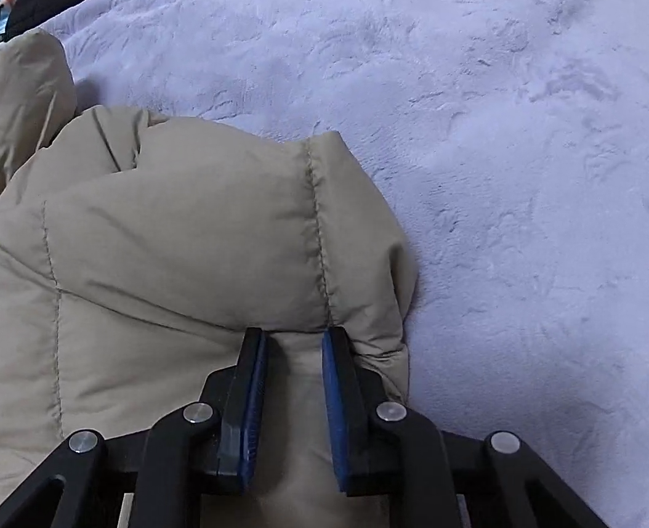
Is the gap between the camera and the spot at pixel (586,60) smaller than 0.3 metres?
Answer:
yep
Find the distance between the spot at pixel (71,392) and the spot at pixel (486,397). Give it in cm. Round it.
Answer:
13 centimetres
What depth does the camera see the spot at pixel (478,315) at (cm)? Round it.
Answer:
12 centimetres
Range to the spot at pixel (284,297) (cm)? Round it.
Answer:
10 centimetres
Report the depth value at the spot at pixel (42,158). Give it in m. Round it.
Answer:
0.13 metres
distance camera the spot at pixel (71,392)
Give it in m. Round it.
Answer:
0.09 metres
